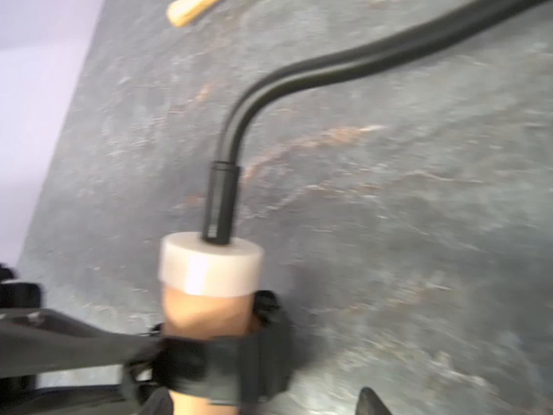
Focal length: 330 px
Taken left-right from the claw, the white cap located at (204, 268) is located 24 mm left.
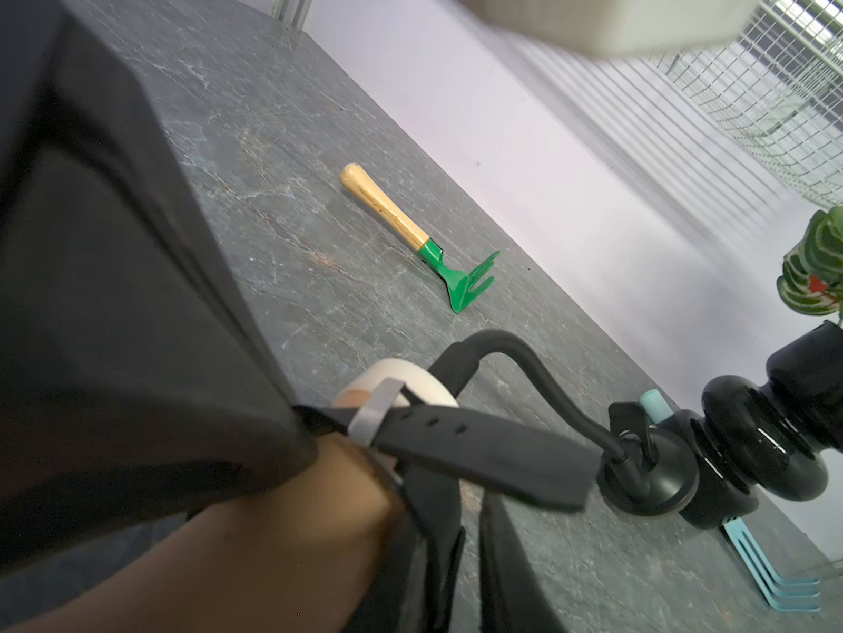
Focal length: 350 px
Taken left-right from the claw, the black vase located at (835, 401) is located 285 mm right.
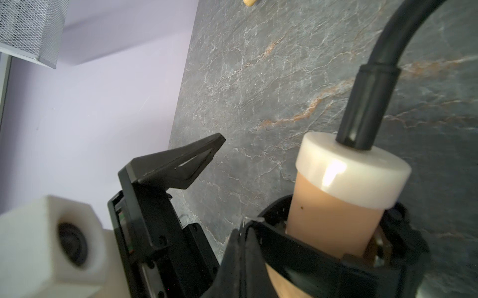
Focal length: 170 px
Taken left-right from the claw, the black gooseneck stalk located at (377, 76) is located 52 mm right.
